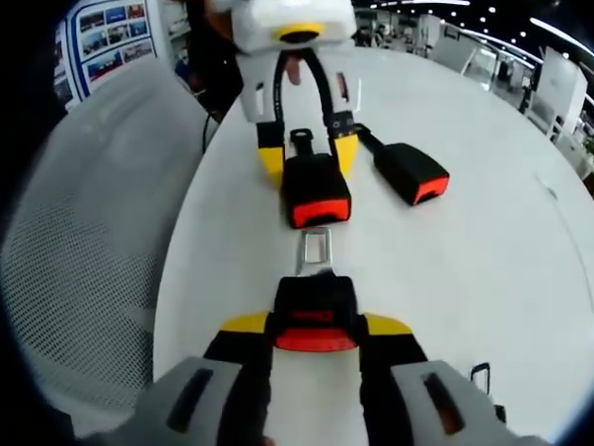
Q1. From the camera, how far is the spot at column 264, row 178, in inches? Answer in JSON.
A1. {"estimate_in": 8.3}

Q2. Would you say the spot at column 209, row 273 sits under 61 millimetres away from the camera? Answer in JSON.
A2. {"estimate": false}

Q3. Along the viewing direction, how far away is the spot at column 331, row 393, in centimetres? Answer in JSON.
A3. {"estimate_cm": 9.3}

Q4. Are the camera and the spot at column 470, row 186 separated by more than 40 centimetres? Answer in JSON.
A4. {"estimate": false}

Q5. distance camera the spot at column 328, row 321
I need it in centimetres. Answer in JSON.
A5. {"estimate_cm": 9.6}

